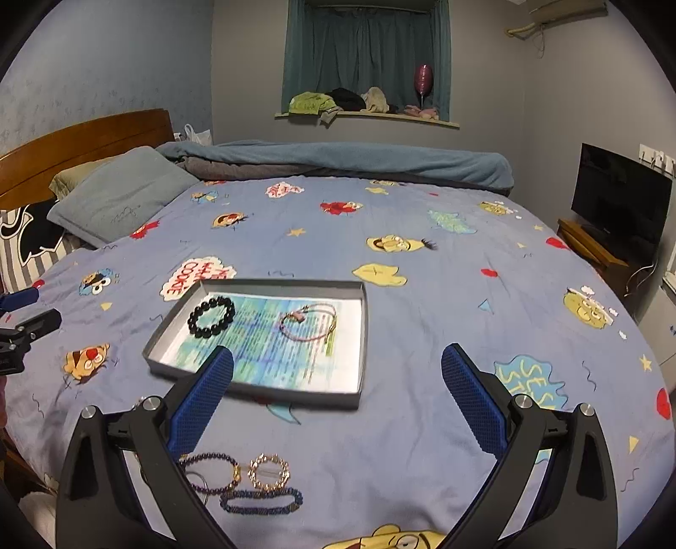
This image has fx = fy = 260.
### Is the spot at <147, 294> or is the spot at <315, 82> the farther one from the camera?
the spot at <315, 82>

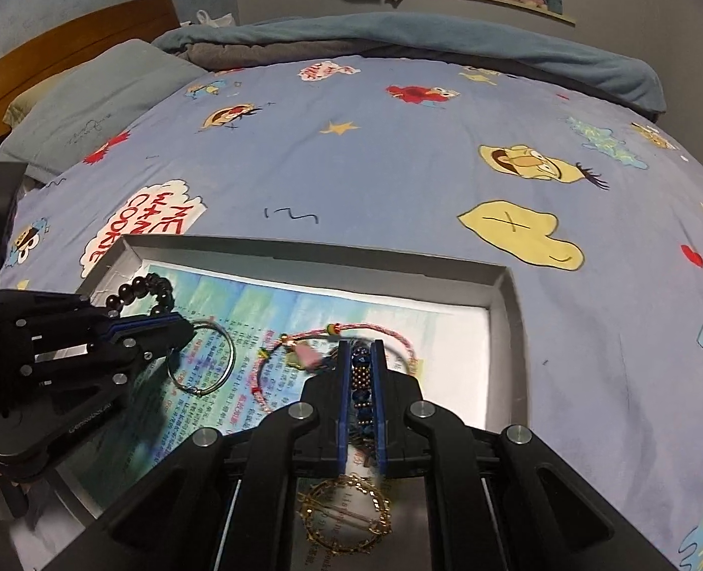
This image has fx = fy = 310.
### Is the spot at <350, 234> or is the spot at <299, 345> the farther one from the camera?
the spot at <350, 234>

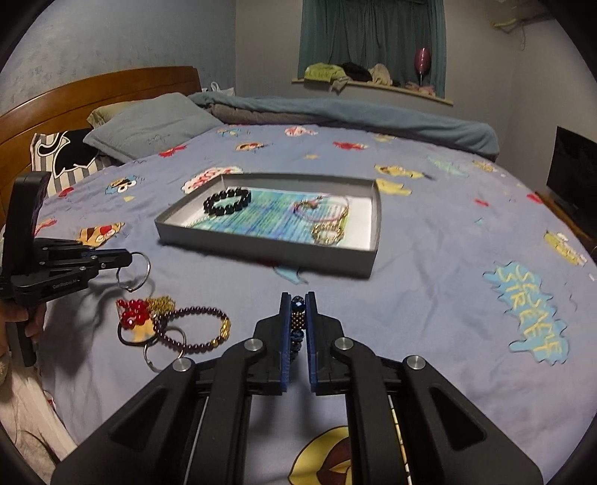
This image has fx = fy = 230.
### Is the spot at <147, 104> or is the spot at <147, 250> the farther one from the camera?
the spot at <147, 104>

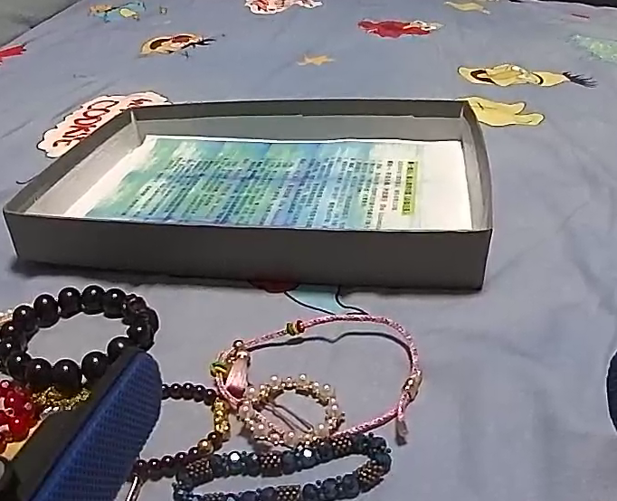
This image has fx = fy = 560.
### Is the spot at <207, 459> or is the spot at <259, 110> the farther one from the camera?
the spot at <259, 110>

